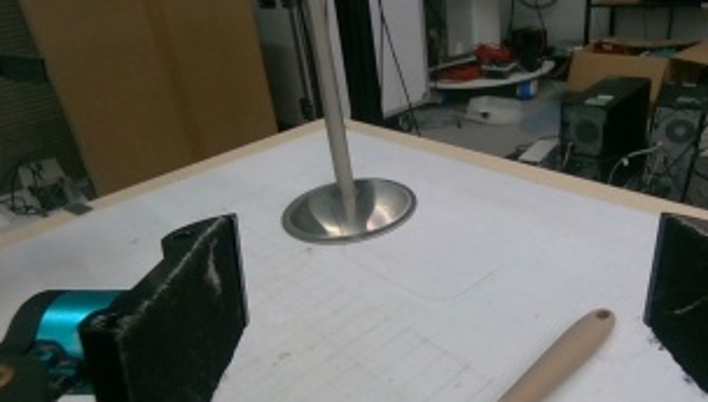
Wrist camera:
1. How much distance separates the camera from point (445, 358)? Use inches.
approx. 13.3 inches
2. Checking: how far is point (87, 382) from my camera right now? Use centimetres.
approx. 6.4 centimetres
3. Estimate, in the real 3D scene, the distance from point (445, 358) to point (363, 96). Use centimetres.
approx. 151.2 centimetres
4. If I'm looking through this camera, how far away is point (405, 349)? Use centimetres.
approx. 35.3 centimetres
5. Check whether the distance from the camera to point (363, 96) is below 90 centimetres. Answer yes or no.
no
